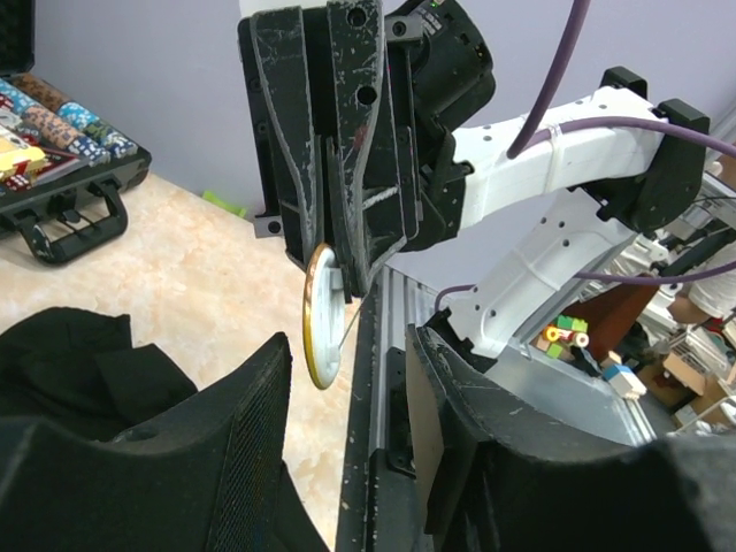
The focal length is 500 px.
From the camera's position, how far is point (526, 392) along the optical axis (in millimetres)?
820

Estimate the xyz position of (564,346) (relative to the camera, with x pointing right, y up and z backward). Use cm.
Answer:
(37.8, -13.7, -96.9)

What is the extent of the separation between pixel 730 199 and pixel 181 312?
0.969m

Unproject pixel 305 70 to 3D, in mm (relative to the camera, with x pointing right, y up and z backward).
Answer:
(-24, 79, -191)

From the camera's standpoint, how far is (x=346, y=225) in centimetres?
15.9

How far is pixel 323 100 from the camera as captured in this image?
0.192 meters

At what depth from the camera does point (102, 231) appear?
1.875 ft

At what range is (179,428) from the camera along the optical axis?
75mm

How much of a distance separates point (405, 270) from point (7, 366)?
637 millimetres

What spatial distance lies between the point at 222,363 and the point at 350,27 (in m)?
0.431

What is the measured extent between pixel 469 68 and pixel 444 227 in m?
0.104

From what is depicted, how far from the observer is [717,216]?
0.996m

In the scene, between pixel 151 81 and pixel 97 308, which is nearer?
pixel 97 308

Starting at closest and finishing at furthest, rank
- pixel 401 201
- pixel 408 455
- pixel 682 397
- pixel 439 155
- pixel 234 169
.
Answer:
pixel 401 201 → pixel 439 155 → pixel 408 455 → pixel 234 169 → pixel 682 397

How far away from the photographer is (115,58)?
0.691m

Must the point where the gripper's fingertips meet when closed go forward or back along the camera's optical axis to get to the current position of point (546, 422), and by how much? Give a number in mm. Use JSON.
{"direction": "back", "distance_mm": 68}

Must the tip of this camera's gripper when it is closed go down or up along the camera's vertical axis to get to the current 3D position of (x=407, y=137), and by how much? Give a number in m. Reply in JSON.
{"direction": "up", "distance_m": 0.080}

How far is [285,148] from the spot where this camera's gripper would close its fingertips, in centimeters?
7.7

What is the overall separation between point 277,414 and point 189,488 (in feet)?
0.182

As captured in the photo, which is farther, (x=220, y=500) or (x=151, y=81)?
(x=151, y=81)

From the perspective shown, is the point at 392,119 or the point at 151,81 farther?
the point at 151,81

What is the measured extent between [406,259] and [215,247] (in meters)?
0.347

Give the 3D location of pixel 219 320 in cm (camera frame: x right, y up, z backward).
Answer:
(-18.0, -5.3, -59.3)

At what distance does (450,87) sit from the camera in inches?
11.21

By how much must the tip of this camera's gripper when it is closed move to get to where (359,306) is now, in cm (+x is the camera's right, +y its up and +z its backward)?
(-1.0, -2.8, -62.6)

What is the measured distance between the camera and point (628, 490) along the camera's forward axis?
0.120ft

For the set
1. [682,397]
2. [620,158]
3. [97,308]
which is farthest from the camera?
[682,397]
